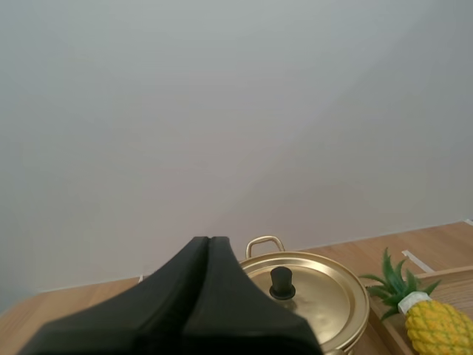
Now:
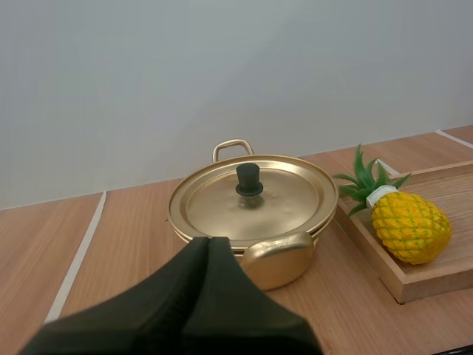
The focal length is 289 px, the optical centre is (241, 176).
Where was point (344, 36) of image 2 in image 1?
[365, 139]
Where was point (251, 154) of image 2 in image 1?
[282, 250]
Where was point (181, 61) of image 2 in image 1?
[219, 162]
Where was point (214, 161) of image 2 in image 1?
[247, 257]
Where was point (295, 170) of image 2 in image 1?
[326, 271]
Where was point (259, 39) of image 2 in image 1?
[288, 143]
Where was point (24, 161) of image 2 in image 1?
[74, 246]
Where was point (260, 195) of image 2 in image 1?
[293, 299]
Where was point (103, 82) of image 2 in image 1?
[151, 180]
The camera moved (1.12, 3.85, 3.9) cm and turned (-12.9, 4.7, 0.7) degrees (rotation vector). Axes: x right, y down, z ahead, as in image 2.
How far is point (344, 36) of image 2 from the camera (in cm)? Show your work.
Same point in image 1: (365, 139)
Lens distortion: small
Corrected for the turn = (365, 139) rotated by (12.9, -4.7, -0.7) degrees = (343, 71)
Parallax in y = 71 - 36 = 35 px
Pixels from centre = 71 - 176 = -105 px
Depth = (focal length * move down - pixels from centre * move ahead) / parallax = (289 * 3.85 - (-105) * 3.9) / 35 = (1112.65 - (-409.5)) / 35 = 1522.15 / 35 = 43.5 cm
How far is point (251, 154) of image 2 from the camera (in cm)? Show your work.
Same point in image 1: (282, 250)
Lens distortion: small
Corrected for the turn = (282, 250) rotated by (12.9, -4.7, -0.7) degrees = (258, 183)
Parallax in y = 183 - 154 = 29 px
Pixels from centre = 183 - 176 = 7 px
Depth = (focal length * move down - pixels from centre * move ahead) / parallax = (289 * 3.85 - 7 * 3.9) / 29 = (1112.65 - 27.3) / 29 = 1085.35 / 29 = 37.4 cm
